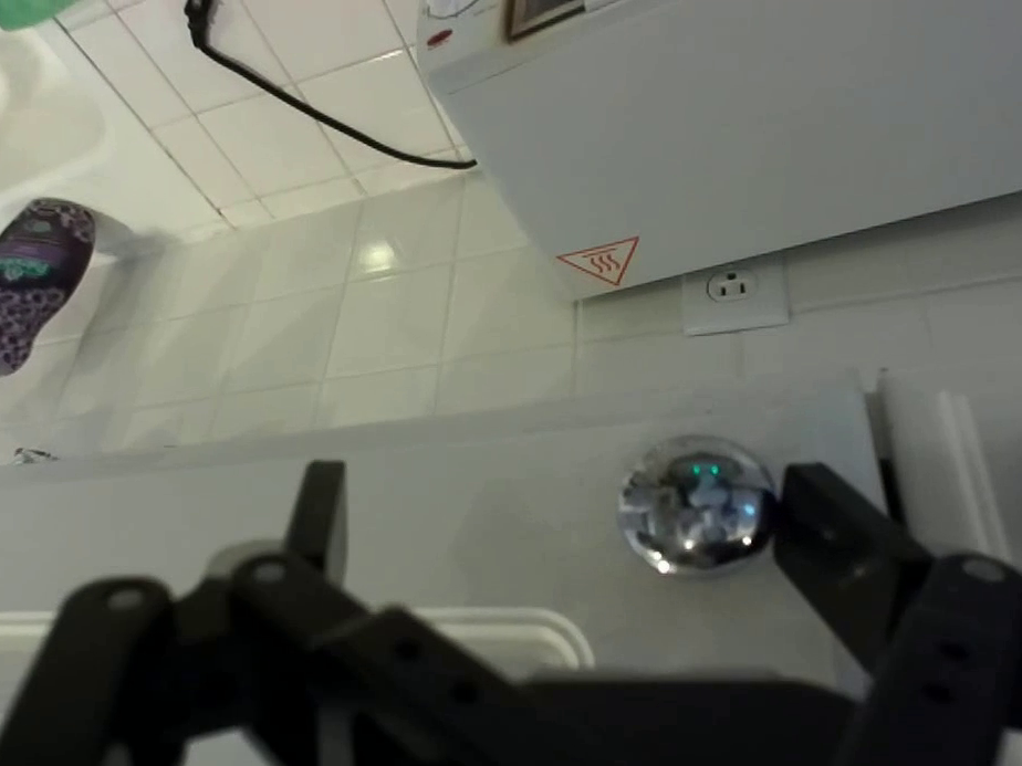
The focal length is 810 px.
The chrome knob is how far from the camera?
17.0 centimetres.

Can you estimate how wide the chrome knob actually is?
3.1 centimetres.

